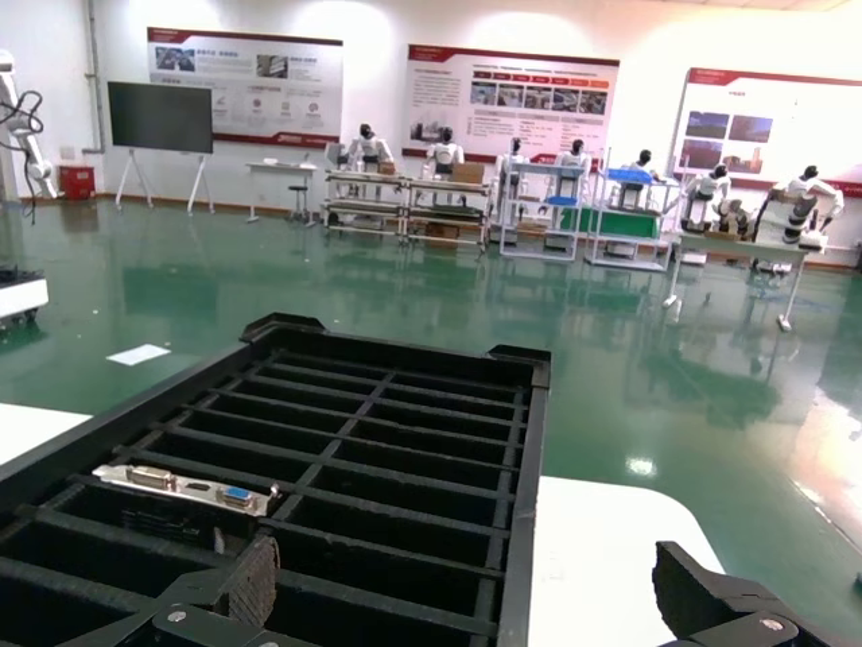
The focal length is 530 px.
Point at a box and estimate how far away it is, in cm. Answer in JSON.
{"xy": [76, 178], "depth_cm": 623.9}
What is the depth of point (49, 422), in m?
0.65
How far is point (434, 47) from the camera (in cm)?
602.0
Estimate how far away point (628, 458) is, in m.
2.19
